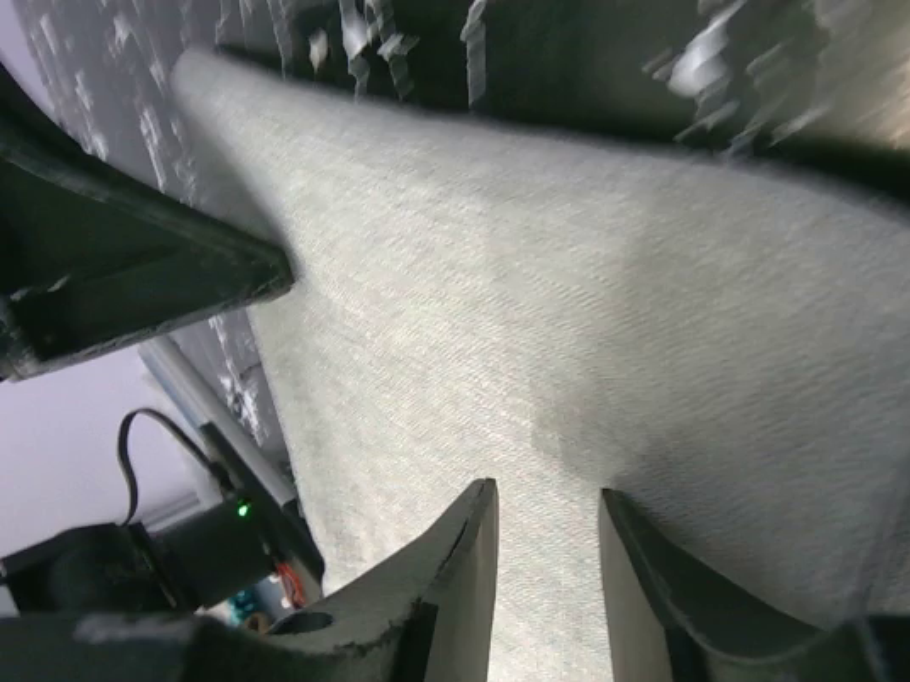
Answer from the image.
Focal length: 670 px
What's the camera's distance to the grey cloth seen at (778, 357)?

0.098m

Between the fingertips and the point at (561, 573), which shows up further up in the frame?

the fingertips

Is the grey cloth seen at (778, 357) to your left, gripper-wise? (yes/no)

no

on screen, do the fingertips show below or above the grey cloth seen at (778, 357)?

below

